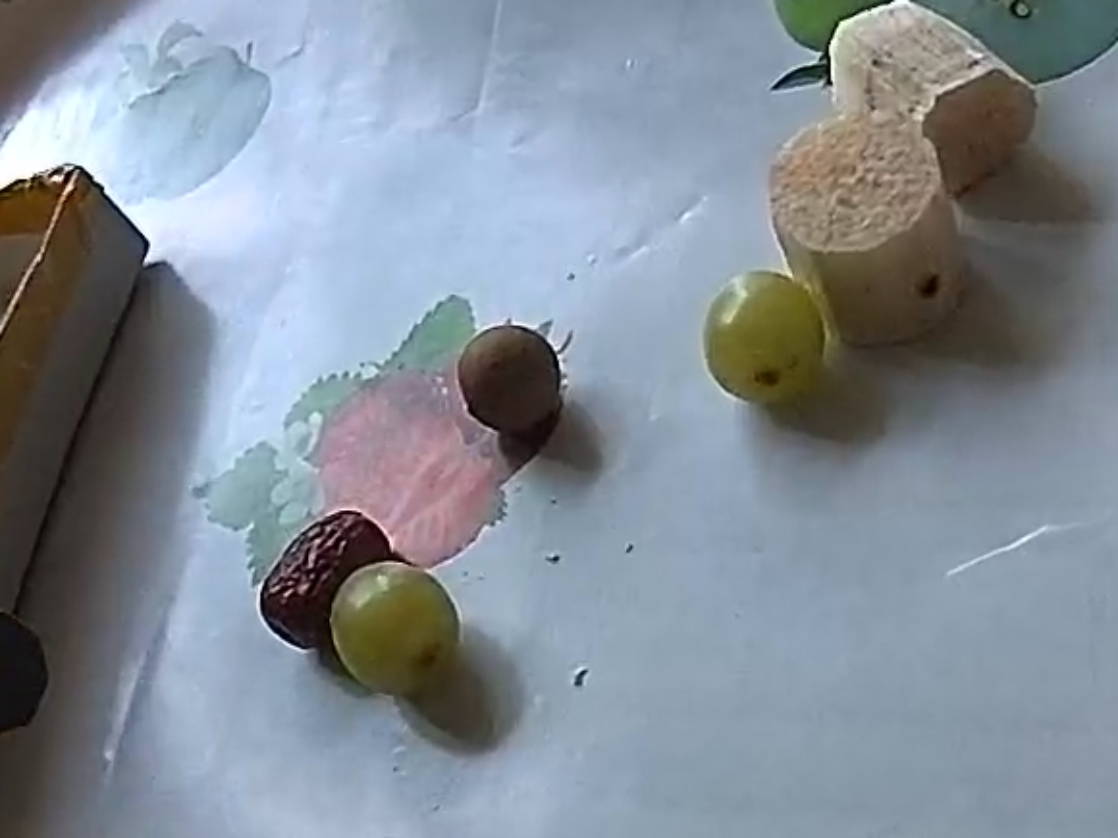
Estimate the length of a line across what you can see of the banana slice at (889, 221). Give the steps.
True size ≈ 3.3 cm
Edge pixels: (784, 256), (951, 201)
Size in the image = √((951 − 784)² + (256 − 201)²) = 176 px
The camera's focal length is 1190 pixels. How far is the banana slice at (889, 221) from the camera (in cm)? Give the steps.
Distance = focal length × true size ÷ size in the image = 1190 × 3.3 ÷ 176 = 22.3 cm
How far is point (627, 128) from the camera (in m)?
0.281
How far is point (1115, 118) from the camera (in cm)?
23.3
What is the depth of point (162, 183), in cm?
34.8
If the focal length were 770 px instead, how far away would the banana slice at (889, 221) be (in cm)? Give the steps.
Distance = focal length × true size ÷ size in the image = 770 × 3.3 ÷ 176 = 14.4 cm
